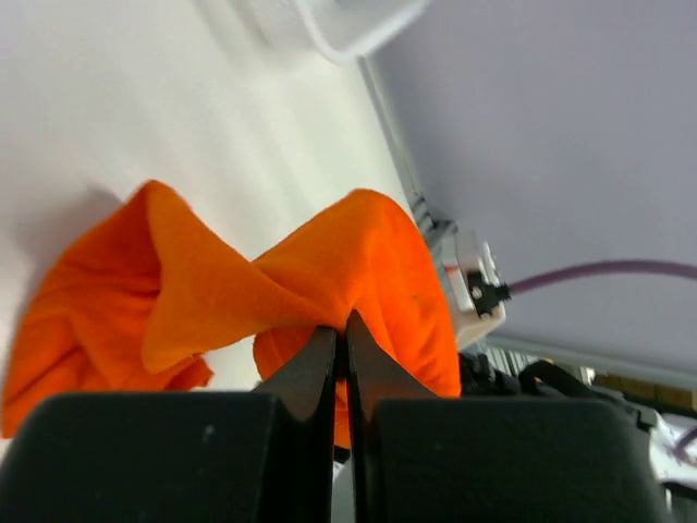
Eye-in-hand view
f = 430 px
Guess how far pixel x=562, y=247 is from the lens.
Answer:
The camera is separated from pixel x=562, y=247 by 70.1 cm.
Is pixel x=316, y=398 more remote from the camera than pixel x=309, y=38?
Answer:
No.
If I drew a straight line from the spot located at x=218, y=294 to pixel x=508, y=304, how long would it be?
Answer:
A straight line from the spot located at x=218, y=294 to pixel x=508, y=304 would be 78.6 cm long.
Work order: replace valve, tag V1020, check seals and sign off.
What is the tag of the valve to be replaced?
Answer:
V1020
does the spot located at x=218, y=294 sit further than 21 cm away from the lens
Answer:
No.
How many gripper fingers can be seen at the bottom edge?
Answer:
Two
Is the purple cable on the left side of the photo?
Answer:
No, the purple cable is on the right side.
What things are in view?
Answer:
Orange fabric, black gripper fingers, a white surface, part of a white container, a purple cable, and some equipment
